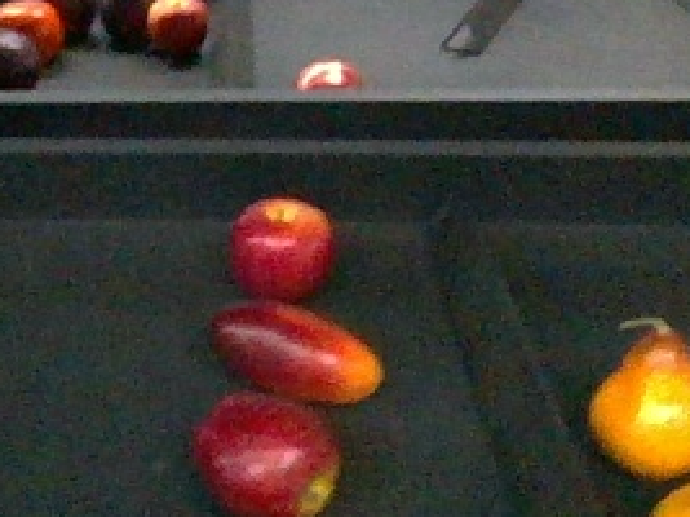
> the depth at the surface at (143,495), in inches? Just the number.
25.5
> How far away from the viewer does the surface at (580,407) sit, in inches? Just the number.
28.8
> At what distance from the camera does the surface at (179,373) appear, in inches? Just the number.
29.7
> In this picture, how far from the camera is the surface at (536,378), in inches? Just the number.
26.6
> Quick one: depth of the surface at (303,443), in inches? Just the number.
24.4
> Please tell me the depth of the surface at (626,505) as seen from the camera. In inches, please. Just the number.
25.8
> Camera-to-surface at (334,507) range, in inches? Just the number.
25.2
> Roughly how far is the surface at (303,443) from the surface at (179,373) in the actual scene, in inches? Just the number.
6.7
